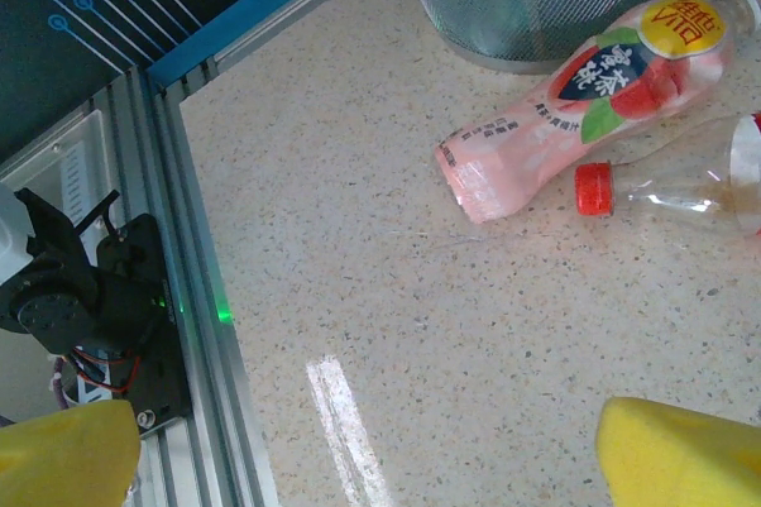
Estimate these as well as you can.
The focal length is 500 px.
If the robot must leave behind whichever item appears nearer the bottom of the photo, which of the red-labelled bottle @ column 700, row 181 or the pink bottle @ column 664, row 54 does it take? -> The pink bottle
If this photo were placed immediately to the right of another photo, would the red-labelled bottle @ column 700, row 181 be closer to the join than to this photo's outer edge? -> No
